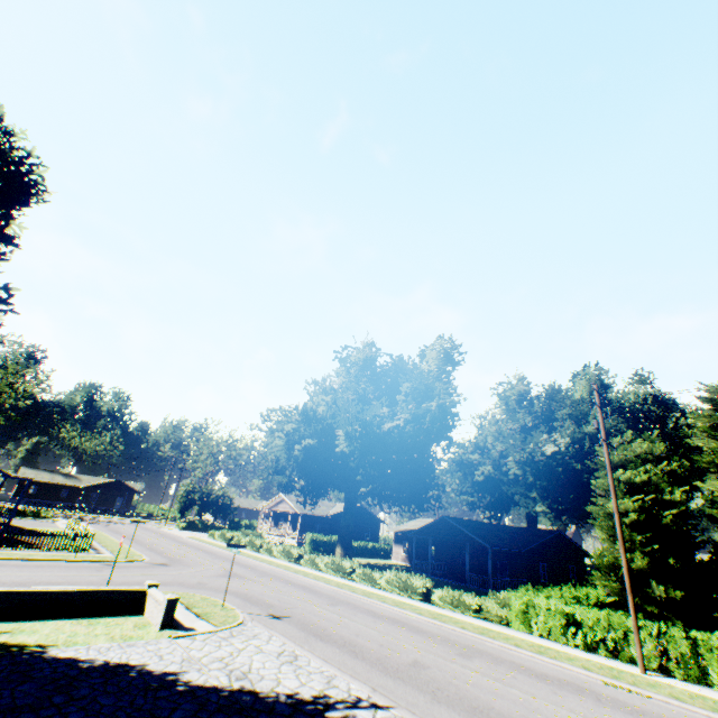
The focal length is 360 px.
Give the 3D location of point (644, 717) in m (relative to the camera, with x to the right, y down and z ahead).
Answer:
(8.18, 10.27, 10.29)

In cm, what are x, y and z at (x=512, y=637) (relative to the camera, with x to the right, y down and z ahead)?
(710, 1293, 1666)

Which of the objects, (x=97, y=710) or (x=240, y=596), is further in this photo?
(x=240, y=596)

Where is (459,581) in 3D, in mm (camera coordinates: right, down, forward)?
(9693, 21498, 34656)

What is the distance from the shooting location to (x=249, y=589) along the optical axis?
20.1 metres

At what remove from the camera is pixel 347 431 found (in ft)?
99.0

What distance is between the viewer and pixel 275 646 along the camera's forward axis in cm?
1198

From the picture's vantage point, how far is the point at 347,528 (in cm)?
3666

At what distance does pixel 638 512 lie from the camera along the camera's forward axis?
82.4 feet

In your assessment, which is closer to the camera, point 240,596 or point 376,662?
point 376,662

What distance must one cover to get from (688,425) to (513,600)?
65.5 metres

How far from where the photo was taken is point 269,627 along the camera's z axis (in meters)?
13.9

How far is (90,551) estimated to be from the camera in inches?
998

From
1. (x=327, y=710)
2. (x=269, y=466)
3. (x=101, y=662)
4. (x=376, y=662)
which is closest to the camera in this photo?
(x=327, y=710)

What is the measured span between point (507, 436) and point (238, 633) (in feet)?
123

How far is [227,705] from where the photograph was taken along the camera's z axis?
8.17 meters

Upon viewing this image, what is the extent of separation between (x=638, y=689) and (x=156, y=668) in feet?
50.6

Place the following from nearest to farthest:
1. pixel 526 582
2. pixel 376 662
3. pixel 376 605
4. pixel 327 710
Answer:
pixel 327 710, pixel 376 662, pixel 376 605, pixel 526 582

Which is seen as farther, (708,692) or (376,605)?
(376,605)

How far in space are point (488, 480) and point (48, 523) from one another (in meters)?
53.4

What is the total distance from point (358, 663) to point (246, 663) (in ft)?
11.7

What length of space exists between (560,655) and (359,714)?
11.2 metres

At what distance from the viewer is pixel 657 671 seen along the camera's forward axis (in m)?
14.8
